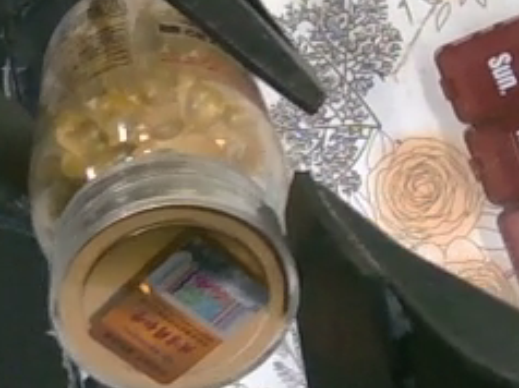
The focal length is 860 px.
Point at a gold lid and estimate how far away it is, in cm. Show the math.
Location: (175, 301)
Edges: (55, 300), (295, 300)
Size in the image = 295 - 55 = 240 px
Real size ≈ 3.8 cm
Depth = focal length * real size / size in the image = 860 * 3.8 / 240 = 13.6 cm
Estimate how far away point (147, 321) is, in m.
0.135
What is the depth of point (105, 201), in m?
0.132
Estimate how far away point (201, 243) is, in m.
0.130
